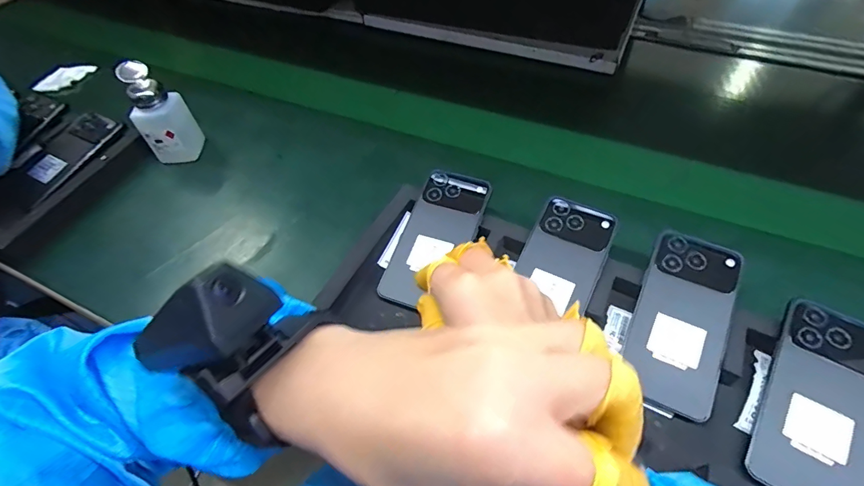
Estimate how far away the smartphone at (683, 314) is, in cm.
38.3
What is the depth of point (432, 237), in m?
0.449
